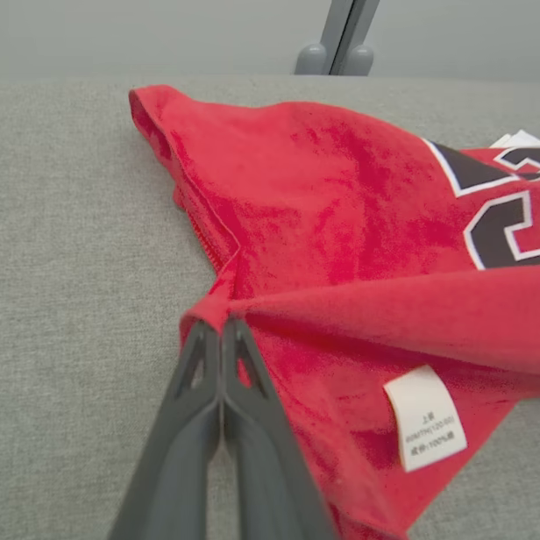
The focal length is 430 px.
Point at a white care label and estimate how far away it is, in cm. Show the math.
Position in the image: (425, 419)
Endpoints: (406, 374), (438, 461)
Apparent size = sqrt((438 - 406)^2 + (461 - 374)^2) = 93 px
Actual size ≈ 3.1 cm
Depth = focal length * actual size / apparent size = 430 * 3.1 / 93 = 14.3 cm
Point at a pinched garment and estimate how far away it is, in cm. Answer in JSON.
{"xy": [338, 193], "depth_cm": 21.8}
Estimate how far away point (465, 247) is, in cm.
19.4
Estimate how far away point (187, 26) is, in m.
0.533
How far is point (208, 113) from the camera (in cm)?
24.3
